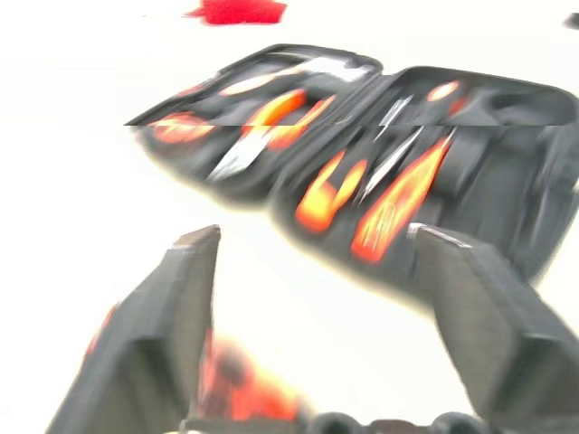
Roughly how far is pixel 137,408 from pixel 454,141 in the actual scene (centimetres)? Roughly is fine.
24 centimetres
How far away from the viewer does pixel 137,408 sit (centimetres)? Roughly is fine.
8 centimetres
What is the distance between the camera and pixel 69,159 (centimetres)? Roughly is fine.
30 centimetres
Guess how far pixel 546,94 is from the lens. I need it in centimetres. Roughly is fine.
28 centimetres
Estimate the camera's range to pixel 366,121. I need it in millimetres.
270 millimetres
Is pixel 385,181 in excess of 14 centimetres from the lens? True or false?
True
